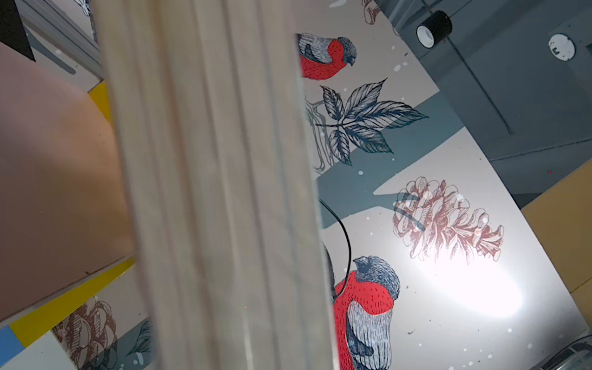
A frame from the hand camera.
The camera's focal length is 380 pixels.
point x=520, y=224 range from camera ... 33.2 in.
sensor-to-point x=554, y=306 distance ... 34.0 in.
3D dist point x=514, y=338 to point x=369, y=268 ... 13.5 in.
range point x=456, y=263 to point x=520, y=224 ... 5.7 in.
